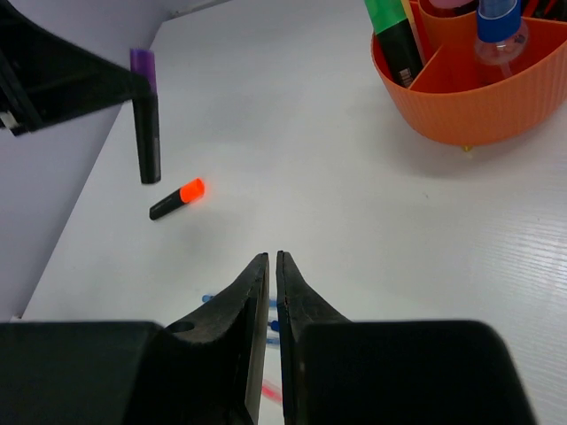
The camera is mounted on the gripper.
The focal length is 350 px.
further back: the point at [252, 125] or the point at [473, 207] = the point at [252, 125]
further back: the point at [27, 238] or the point at [475, 83] = the point at [27, 238]
further back: the point at [289, 83] or the point at [289, 207] = the point at [289, 83]
